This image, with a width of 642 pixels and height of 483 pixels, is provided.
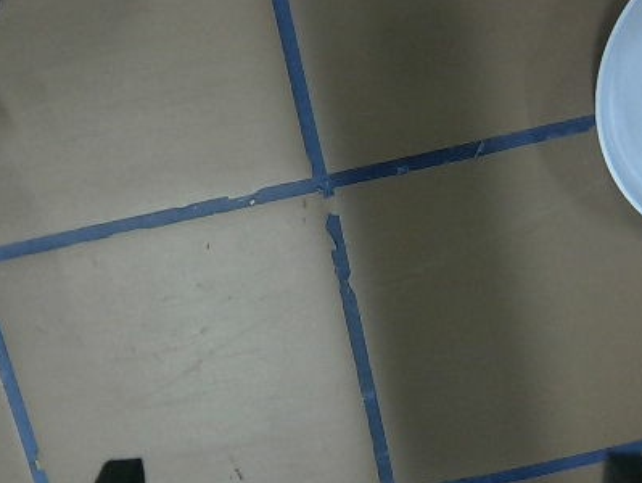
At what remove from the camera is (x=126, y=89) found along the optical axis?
471 mm

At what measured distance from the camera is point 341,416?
534 mm

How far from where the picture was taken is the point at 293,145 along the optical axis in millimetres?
484

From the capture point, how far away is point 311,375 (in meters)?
0.526

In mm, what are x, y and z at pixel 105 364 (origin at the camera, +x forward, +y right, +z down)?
(518, -149, 85)

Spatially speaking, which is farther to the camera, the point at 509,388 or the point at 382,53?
the point at 509,388

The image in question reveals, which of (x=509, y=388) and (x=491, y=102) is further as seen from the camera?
(x=509, y=388)

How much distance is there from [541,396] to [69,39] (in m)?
0.400

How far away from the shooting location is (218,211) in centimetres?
49.4

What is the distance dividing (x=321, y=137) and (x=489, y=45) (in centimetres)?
12.2

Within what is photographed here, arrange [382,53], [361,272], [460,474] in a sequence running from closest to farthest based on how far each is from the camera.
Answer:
1. [382,53]
2. [361,272]
3. [460,474]

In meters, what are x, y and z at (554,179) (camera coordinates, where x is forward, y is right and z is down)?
(0.496, 0.155, -0.041)

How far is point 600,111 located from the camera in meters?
0.463

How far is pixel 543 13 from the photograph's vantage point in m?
0.468

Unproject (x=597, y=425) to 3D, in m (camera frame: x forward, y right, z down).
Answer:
(0.543, 0.198, 0.131)

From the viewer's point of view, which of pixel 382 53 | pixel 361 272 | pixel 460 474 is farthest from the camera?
pixel 460 474

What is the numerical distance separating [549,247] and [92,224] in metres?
0.307

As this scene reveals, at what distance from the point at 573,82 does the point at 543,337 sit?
17.5cm

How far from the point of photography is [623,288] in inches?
20.36

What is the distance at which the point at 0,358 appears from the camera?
514 mm

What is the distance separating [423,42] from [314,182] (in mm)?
114

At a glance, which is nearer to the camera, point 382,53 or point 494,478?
point 382,53

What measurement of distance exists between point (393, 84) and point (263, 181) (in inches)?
4.14
